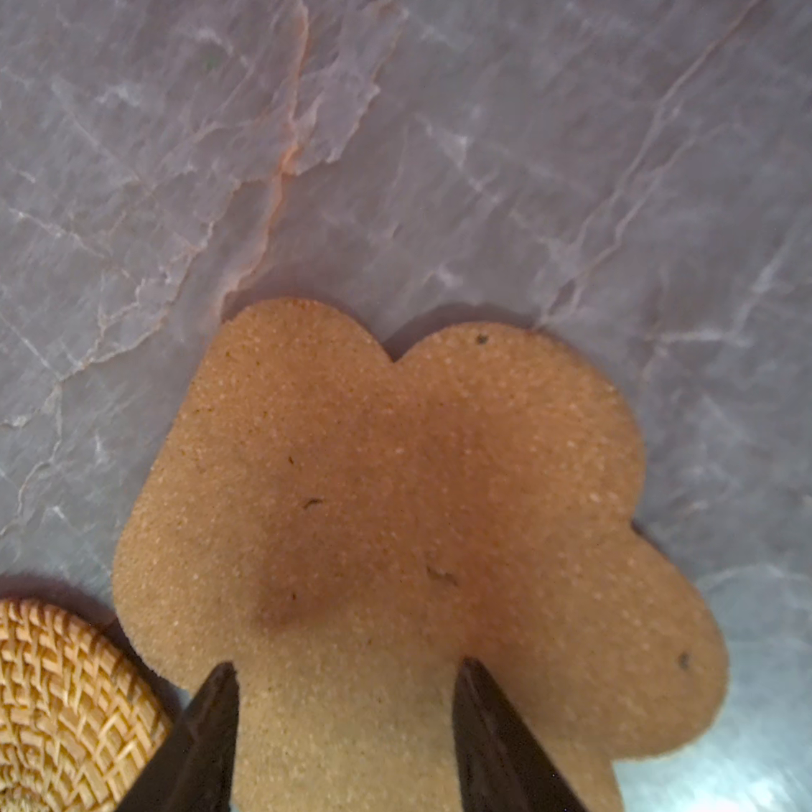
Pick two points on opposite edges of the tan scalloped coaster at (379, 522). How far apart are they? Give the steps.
Physical span ≈ 12.4 cm
Opposite edges: (114, 582), (682, 577)
Span in the image = √((682 − 114)² + (582 − 577)²) = 568 px
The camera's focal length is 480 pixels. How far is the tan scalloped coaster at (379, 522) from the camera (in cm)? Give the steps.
Depth = focal length × physical span ÷ span in the image = 480 × 12.4 ÷ 568 = 10.5 cm
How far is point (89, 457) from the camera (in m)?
0.130
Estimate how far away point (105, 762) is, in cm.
12.2
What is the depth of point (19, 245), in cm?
13.7
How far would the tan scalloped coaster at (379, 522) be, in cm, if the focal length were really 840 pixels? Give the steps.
Depth = focal length × physical span ÷ span in the image = 840 × 12.4 ÷ 568 = 18.3 cm
